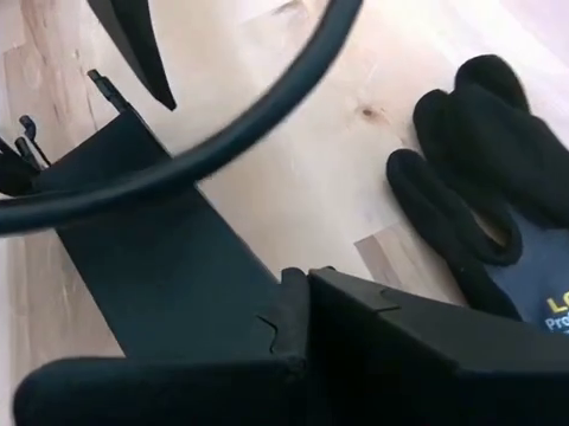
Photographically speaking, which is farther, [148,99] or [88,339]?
[148,99]

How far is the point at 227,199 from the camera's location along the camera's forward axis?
187mm

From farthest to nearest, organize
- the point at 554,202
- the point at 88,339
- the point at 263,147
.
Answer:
the point at 263,147 → the point at 88,339 → the point at 554,202

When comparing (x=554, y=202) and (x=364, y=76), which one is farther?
(x=364, y=76)

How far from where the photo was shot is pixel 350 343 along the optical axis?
0.073 metres

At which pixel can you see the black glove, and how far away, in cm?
(518, 225), 15.0 cm

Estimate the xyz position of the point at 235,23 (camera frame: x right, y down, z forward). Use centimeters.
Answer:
(-3.1, -11.7, 23.7)

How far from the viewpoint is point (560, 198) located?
14.5 cm

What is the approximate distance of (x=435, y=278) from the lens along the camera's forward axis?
0.516ft

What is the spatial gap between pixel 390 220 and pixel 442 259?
1.04 inches

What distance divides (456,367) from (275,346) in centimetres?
3.0

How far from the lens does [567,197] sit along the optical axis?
0.144m

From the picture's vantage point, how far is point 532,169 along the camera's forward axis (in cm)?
14.8

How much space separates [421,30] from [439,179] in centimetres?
9.9

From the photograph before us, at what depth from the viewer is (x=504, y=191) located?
0.154 m

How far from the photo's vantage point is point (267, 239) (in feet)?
0.574

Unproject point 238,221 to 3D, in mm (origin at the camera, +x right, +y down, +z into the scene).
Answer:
(-22, 4, 181)

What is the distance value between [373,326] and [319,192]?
0.121m
